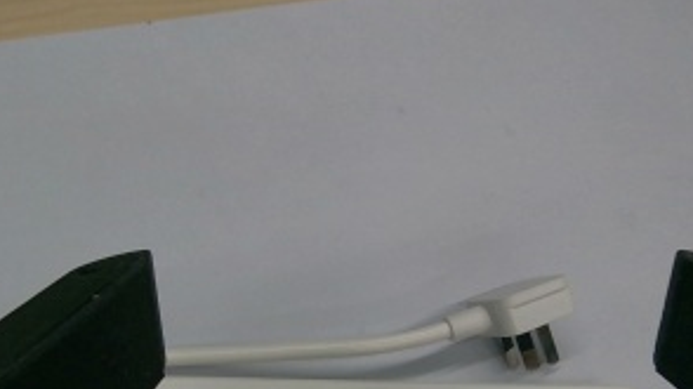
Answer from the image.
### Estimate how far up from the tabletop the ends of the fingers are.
113 mm.

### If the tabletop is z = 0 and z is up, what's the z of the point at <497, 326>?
25 mm.

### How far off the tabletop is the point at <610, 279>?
0 mm.

